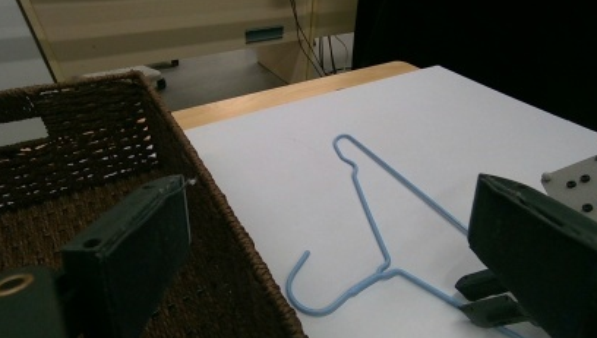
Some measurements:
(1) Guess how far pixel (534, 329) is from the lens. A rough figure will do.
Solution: About 26 centimetres.
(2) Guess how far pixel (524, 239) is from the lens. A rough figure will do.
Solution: About 7 centimetres.
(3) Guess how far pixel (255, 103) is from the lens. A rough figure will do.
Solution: About 56 centimetres.
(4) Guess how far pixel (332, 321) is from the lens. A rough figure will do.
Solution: About 25 centimetres.
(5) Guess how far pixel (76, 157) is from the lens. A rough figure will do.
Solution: About 32 centimetres.
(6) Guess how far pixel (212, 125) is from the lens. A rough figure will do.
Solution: About 46 centimetres.
